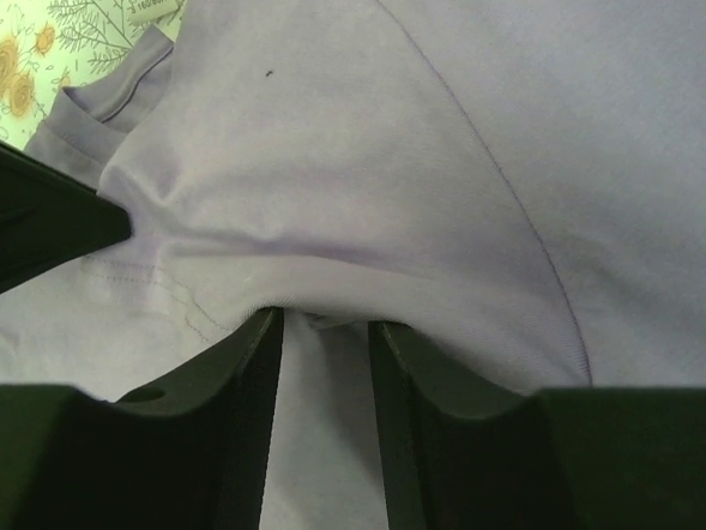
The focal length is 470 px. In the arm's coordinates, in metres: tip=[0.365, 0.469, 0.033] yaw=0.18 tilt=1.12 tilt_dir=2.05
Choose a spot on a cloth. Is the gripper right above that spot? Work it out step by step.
Cloth: at (454, 146)
Where the gripper would land: (328, 308)
Gap right in the image: about 0.042 m
Gap up in the image: about 0.047 m
Image right, in the arm's axes = (cos(yaw), sin(yaw)) = (cos(0.18), sin(0.18)) = (0.984, 0.179)
Image up, in the arm's axes = (-sin(yaw), cos(yaw)) = (-0.179, 0.984)
Move = gap right * image right + gap up * image up = 0.042 * (0.984, 0.179) + 0.047 * (-0.179, 0.984) = (0.033, 0.054) m
Target = tip + move = (0.365, 0.469) + (0.033, 0.054) = (0.398, 0.523) m
Length of the move = sqrt(0.033^2 + 0.054^2) = 0.063 m
Lined up (within 0.02 m)? 0.063 >= 0.02, so no
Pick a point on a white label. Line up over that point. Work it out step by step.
White label: at (158, 2)
Where the gripper would land: (328, 308)
Gap right in the image: about -0.100 m
Gap up in the image: about 0.150 m
Image right, in the arm's axes = (cos(yaw), sin(yaw)) = (cos(0.18), sin(0.18)) = (0.984, 0.179)
Image up, in the arm's axes = (-sin(yaw), cos(yaw)) = (-0.179, 0.984)
Move = gap right * image right + gap up * image up = -0.100 * (0.984, 0.179) + 0.150 * (-0.179, 0.984) = (-0.125, 0.130) m
Target = tip + move = (0.365, 0.469) + (-0.125, 0.130) = (0.240, 0.599) m
Length of the move = sqrt((-0.125)^2 + 0.130^2) = 0.180 m
Lined up before moving (within 0.02 m)? 0.180 >= 0.02, so no
